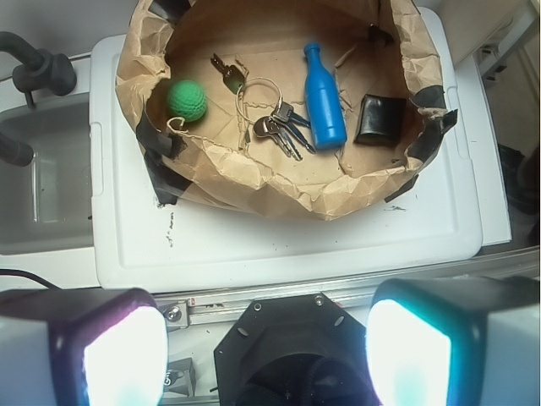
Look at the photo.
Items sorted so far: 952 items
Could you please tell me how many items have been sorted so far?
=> 952 items.
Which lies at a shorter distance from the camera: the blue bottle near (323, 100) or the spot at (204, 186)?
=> The spot at (204, 186).
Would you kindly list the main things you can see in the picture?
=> I can see a paper bag holding a ball, keys on a ring, a bottle and a small dark item, all on a white surface beside a sink.
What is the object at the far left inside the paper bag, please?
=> A green textured ball.
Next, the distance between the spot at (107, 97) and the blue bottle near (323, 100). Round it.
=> Roughly 10 inches.
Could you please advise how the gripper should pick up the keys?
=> Pinch the large metal ring and lift slowly so the keys don't snag on the paper.
